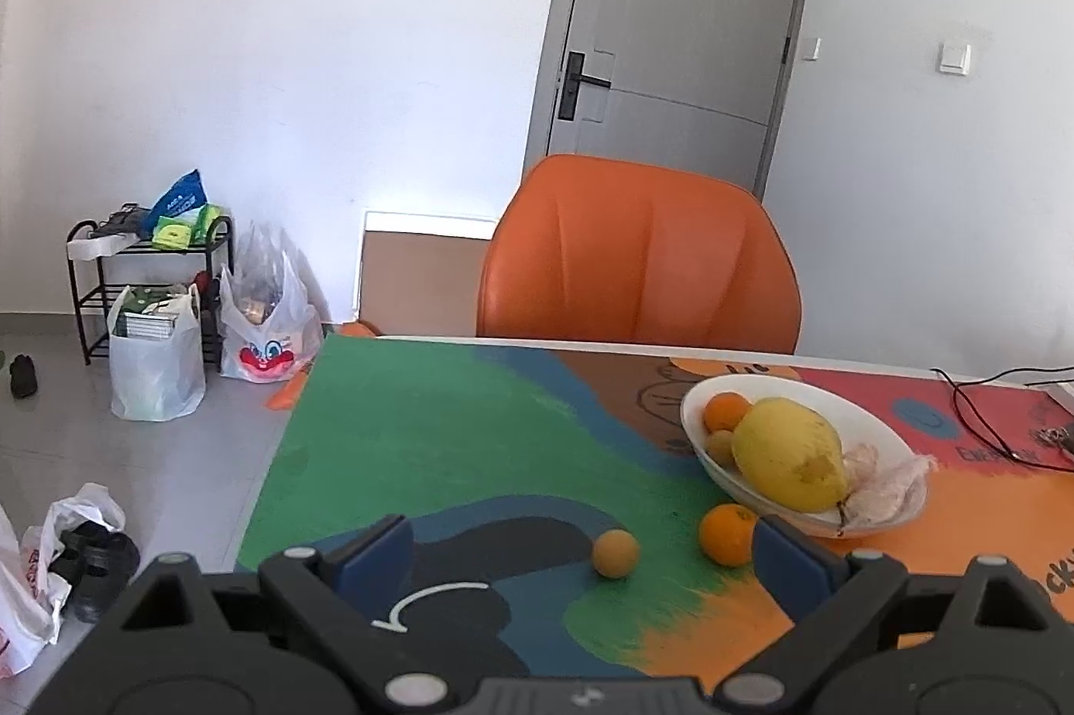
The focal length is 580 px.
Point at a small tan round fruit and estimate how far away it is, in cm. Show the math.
Location: (615, 553)
Edge pixels: (615, 528), (615, 579)
Apparent size = 579 - 528 = 51 px
True size: about 2.9 cm
Distance = focal length * true size / apparent size = 580 * 2.9 / 51 = 33.0 cm
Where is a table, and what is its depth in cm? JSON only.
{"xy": [454, 427], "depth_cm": 41.9}
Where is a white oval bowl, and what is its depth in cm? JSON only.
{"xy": [874, 427], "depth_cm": 45.3}
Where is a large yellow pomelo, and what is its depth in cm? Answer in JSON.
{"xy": [787, 461], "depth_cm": 31.9}
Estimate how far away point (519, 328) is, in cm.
76.5
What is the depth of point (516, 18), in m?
1.547
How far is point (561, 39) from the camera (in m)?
1.612
